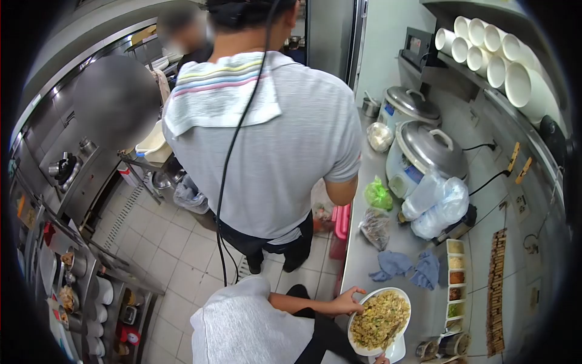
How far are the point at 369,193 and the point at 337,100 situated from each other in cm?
66.2

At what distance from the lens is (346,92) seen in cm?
26.9

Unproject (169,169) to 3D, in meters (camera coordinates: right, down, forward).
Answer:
(-0.876, -0.092, 1.089)

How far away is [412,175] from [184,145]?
0.799 meters

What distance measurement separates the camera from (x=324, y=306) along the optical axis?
1.261ft

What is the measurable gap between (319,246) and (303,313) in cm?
113.0

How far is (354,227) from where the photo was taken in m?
0.734

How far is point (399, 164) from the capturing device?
2.409ft

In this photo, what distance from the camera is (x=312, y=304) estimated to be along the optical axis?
1.276 ft

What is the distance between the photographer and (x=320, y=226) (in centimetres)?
146.6

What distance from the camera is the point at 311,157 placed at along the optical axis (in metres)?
0.301

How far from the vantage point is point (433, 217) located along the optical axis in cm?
58.6

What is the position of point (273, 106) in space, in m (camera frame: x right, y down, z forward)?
(-0.029, -0.104, 0.242)

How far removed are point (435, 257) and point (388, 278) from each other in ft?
0.875

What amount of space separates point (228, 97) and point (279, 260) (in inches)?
54.26

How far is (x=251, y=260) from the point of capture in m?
1.163

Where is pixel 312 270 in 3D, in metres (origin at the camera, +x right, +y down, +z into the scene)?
(0.138, 0.688, 1.341)

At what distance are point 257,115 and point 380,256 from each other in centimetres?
66.9
